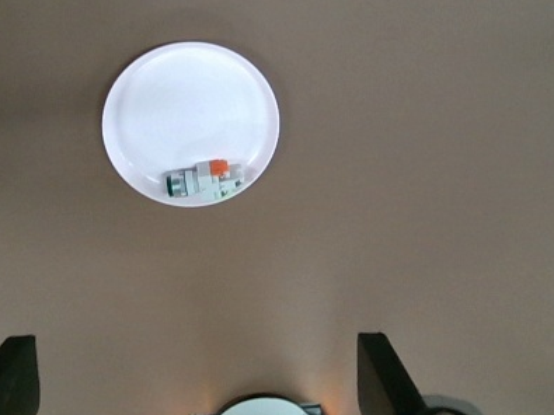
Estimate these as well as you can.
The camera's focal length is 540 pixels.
[request] will need to grip the plate located at (x=191, y=104), how wide is it
Round it.
[reply] roughly 18 centimeters
[request] the depth at the plate located at (x=191, y=104)? Round it.
[reply] 57 centimeters from the camera.
